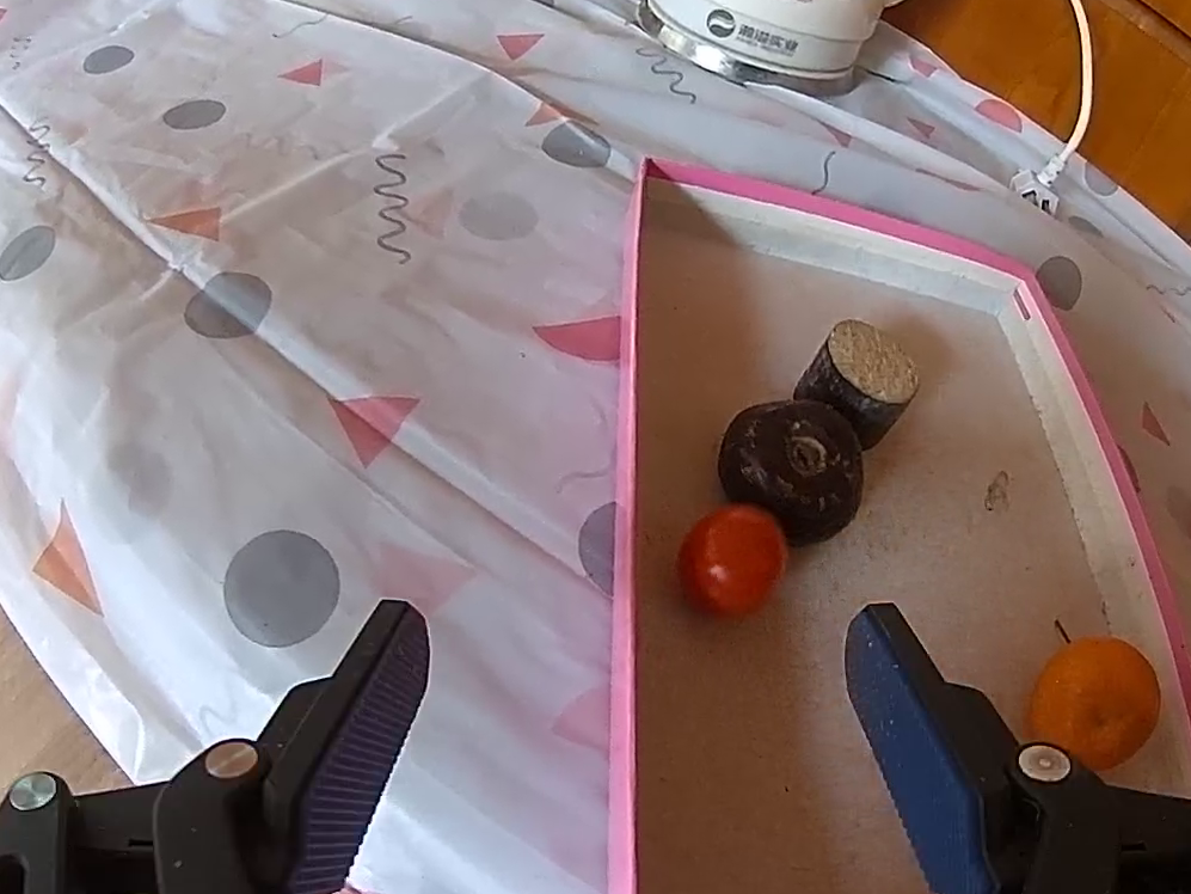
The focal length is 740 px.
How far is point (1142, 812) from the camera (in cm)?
6.2
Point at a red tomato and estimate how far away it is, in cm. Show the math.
Location: (731, 557)
Edge pixels: (714, 613), (750, 505)
Size in pixels = sqrt((750 - 714)**2 + (613 - 505)**2) = 114 px
Physical size ~ 2.8 cm
Distance from the camera = focal length * physical size / size in pixels = 740 * 2.8 / 114 = 18.2 cm
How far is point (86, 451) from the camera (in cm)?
17.1
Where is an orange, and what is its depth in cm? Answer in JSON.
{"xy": [1094, 702], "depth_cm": 16.2}
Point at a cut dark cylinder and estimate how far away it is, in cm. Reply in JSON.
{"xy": [855, 365], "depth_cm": 22.3}
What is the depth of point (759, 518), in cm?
17.7
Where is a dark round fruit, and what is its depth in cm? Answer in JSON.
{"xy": [787, 458], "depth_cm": 19.7}
